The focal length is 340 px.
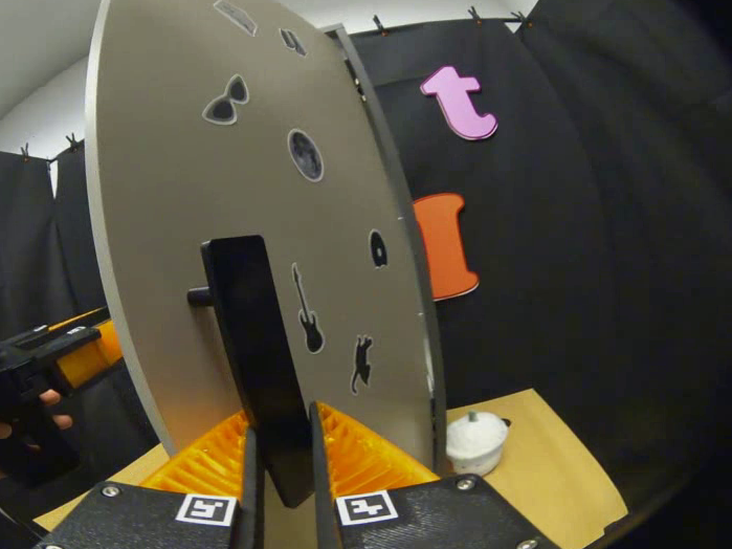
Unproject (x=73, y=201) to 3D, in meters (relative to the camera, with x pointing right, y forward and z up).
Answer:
(-0.870, 0.705, 0.246)

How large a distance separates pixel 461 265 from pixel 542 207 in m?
0.276

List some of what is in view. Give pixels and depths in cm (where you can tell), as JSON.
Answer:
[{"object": "small white round container", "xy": [478, 439], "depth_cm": 47.3}, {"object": "table", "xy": [552, 477]}]

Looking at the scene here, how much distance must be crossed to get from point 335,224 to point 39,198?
114.9 centimetres

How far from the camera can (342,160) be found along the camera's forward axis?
274mm

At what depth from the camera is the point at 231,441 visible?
0.345ft

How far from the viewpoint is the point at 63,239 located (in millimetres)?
687

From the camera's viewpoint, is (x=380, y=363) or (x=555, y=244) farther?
(x=555, y=244)

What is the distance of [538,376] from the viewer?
784 mm

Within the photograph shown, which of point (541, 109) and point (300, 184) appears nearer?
point (300, 184)

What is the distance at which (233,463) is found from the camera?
0.298 feet

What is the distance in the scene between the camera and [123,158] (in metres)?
0.097

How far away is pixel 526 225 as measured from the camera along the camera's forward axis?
2.447ft

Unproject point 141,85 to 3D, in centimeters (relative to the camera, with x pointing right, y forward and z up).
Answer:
(-9.7, 10.4, 10.0)

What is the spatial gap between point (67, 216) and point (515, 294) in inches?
50.50

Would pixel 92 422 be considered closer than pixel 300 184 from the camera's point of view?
No

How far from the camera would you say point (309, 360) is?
0.182 metres

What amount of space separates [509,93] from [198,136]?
87.3 cm
